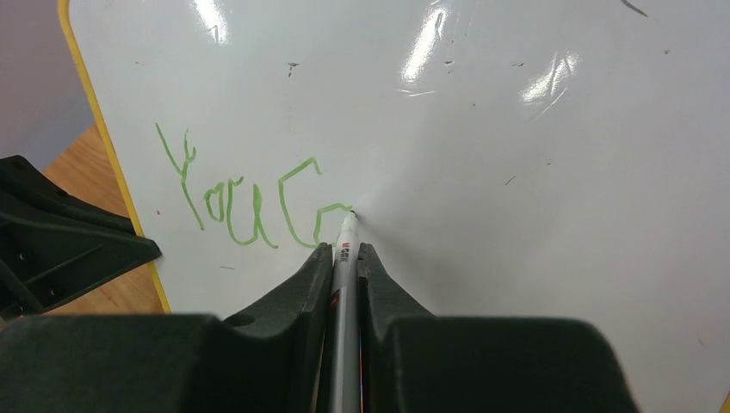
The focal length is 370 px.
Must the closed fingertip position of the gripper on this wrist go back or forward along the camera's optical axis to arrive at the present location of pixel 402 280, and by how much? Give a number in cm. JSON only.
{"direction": "forward", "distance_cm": 5.8}

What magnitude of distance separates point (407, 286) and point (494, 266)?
0.050 metres

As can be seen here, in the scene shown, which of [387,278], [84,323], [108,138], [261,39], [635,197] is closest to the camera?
[84,323]

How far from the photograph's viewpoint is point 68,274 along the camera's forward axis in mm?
252

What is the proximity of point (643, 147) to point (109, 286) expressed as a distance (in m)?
0.467

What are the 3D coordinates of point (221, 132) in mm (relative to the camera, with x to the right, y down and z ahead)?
(-76, -39, 200)

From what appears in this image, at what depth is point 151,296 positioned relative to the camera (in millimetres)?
374

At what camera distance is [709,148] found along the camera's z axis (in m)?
0.134

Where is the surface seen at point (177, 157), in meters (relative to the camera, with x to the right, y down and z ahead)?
(-0.107, -0.027, 0.215)

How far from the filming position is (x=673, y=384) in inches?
6.78

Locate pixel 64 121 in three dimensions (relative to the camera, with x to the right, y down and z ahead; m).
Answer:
(-0.447, -0.124, 0.551)

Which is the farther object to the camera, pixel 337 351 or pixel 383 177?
pixel 383 177

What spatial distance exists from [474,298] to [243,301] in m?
0.150

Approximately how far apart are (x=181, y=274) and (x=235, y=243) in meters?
0.057

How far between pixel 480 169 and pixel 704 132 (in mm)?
79

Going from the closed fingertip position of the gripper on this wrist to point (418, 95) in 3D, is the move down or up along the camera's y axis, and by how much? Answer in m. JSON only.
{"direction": "up", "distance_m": 0.068}

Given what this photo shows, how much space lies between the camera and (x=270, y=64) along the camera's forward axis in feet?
0.580

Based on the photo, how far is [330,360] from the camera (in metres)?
0.091

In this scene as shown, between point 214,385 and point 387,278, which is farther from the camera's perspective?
point 387,278

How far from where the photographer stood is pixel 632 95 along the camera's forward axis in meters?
0.136

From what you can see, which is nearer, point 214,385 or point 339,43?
point 214,385

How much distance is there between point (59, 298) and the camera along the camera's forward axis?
251mm

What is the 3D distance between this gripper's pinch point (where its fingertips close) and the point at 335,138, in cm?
6.4

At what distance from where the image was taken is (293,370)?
6.7 cm

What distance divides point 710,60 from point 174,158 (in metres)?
0.247

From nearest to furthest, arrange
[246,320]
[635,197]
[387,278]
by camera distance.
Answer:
[246,320] < [387,278] < [635,197]

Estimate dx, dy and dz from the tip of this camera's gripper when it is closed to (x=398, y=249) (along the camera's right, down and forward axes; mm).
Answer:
(25, 5, 50)
